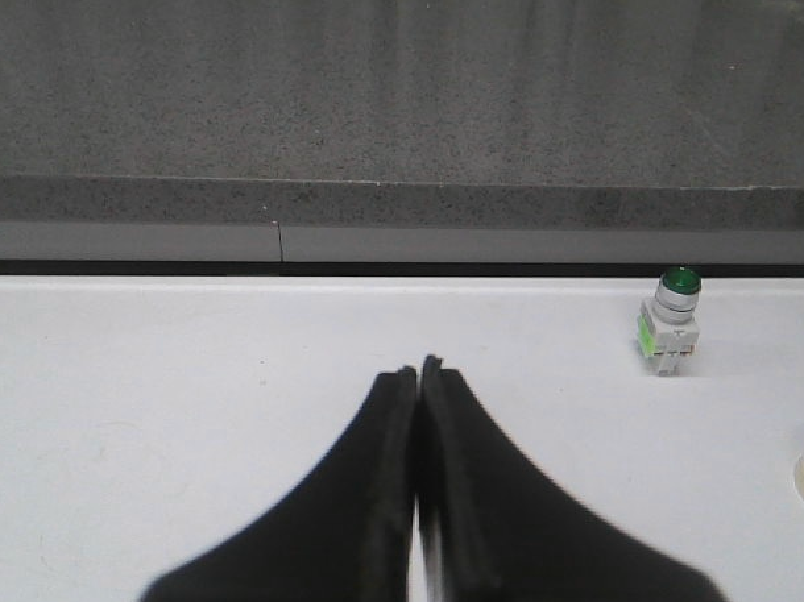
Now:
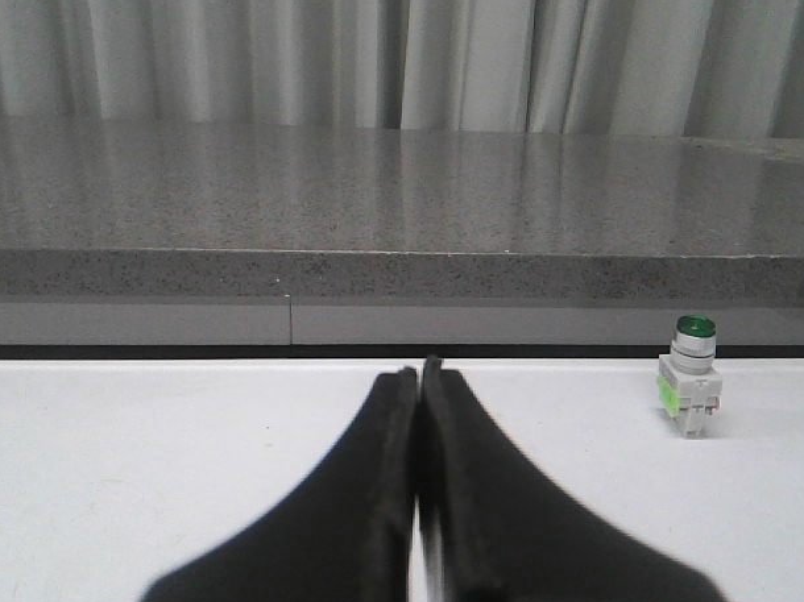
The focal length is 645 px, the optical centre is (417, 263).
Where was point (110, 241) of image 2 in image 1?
[86, 165]
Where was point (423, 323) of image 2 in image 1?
[413, 245]
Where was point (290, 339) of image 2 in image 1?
[280, 257]
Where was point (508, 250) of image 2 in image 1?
[501, 180]
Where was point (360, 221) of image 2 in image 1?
[349, 132]
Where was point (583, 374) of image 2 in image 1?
[568, 298]
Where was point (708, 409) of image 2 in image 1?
[682, 353]
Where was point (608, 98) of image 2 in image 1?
out of view
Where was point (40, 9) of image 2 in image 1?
out of view
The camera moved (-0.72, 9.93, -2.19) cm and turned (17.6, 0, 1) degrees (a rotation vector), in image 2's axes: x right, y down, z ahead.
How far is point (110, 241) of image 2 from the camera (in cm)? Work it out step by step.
Match in image 1: (86, 165)
Lens distortion: small
Corrected for the turn = (86, 165) rotated by (-17.6, 0, -1) degrees = (85, 371)
Shift in y = 371 - 241 = 130 px
Pixels from centre = 371 - 263 = 108 px
Depth = (focal length × move down - pixels from centre × move ahead) / shift = (645 × 9.93 - 108 × (-2.19)) / 130 = (6404.85 - (-236.52)) / 130 = 6641.37 / 130 = 51.1 cm
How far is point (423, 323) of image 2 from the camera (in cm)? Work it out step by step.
Match in image 1: (413, 245)
Lens distortion: small
Corrected for the turn = (413, 245) rotated by (-17.6, 0, -1) degrees = (414, 448)
Shift in y = 448 - 323 = 125 px
Pixels from centre = 448 - 263 = 185 px
Depth = (focal length × move down - pixels from centre × move ahead) / shift = (645 × 9.93 - 185 × (-2.19)) / 125 = (6404.85 - (-405.15)) / 125 = 6810 / 125 = 54.5 cm
